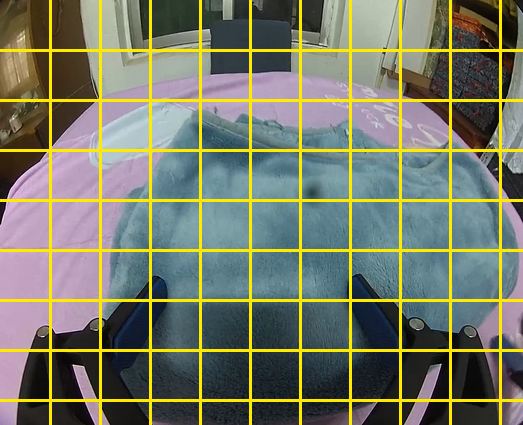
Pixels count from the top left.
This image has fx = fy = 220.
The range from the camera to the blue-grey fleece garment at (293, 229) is 12.7 centimetres.
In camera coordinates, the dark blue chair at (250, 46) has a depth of 86.3 centimetres.
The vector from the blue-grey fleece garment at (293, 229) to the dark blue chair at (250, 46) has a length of 109.9 centimetres.
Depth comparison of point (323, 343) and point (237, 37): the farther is point (237, 37).
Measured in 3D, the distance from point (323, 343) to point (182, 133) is 16.5 centimetres.
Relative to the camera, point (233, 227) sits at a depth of 12.8 centimetres.
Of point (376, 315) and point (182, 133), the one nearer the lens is point (376, 315).
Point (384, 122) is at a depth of 33.2 centimetres.
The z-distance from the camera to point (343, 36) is 86.4 centimetres.
